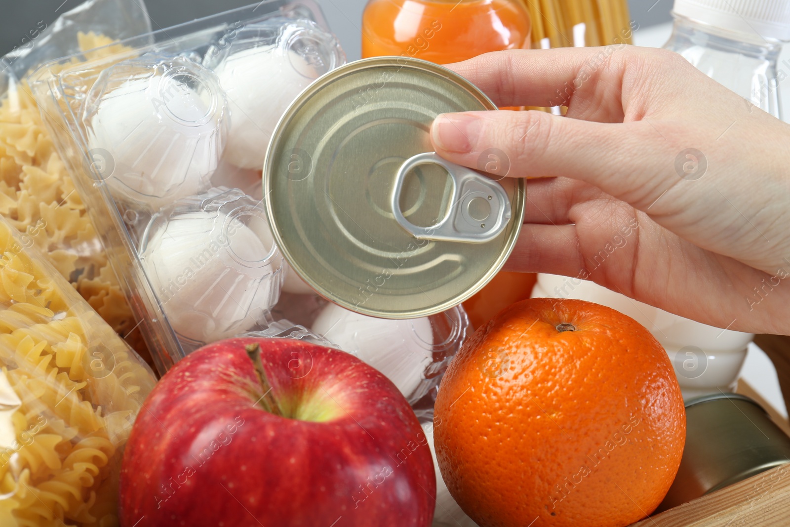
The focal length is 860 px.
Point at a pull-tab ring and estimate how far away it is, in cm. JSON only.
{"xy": [465, 207], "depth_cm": 25.9}
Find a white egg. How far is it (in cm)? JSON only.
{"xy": [156, 130], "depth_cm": 28.7}
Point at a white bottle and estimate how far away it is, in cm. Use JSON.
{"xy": [674, 333], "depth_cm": 33.7}
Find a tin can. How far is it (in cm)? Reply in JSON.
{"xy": [386, 192], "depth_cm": 25.6}
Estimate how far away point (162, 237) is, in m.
0.293
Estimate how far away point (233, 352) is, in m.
0.235
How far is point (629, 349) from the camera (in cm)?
25.0
